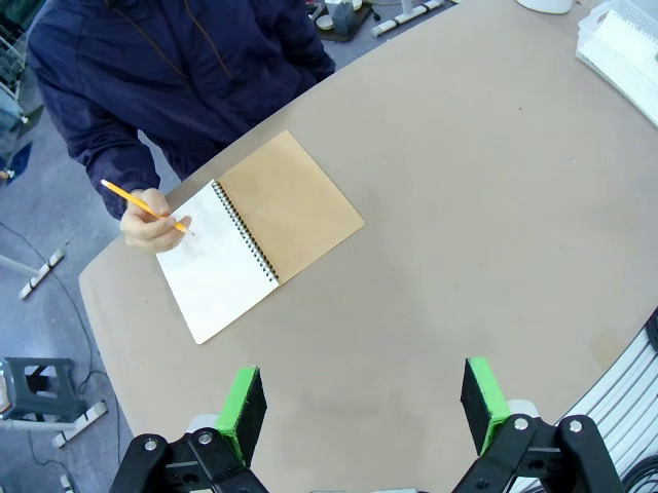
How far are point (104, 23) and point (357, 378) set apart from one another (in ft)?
1.909

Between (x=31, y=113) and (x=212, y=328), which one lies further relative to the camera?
(x=31, y=113)

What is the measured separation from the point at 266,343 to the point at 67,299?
70.61 inches

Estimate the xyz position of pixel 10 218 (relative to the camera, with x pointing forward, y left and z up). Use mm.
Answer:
(2078, 2401, 248)

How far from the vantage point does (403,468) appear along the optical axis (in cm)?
37.3

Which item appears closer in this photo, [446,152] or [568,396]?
[568,396]

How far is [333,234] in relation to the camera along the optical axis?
1.587 feet

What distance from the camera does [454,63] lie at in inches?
20.83

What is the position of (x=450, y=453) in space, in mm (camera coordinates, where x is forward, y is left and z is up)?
(366, -141, -232)

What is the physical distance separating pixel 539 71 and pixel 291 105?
41.8 centimetres

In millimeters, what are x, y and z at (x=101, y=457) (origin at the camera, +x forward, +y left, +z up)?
(1336, 1072, -980)

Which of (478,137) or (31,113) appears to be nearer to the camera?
(478,137)

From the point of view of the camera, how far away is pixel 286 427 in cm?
41.9

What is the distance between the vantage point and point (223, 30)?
475 mm

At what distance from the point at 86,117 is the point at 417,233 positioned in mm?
525

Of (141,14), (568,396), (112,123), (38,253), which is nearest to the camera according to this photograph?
(568,396)

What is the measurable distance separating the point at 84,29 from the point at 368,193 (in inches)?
18.58

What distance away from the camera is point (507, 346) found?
38.9 cm

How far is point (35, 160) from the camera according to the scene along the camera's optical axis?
2.212 meters

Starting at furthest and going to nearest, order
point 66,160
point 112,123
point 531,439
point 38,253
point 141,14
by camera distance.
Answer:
point 66,160 → point 38,253 → point 112,123 → point 141,14 → point 531,439

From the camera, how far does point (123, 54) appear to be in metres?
0.426

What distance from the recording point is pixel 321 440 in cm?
40.5

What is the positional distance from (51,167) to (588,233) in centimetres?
291.9
